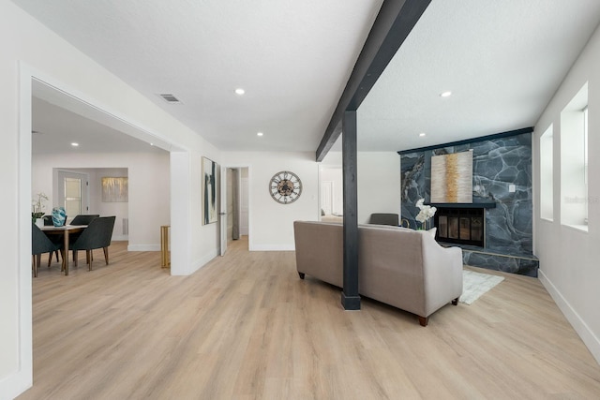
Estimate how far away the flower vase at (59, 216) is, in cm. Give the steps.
Opposite edges: (59, 206), (59, 226)
True size ≈ 34.3 cm
Size in pixels = 226 - 206 = 20 px
Focal length ≈ 240 px
Depth = focal length · true size / size in pixels = 240 · 34.3 / 20 = 411.6 cm
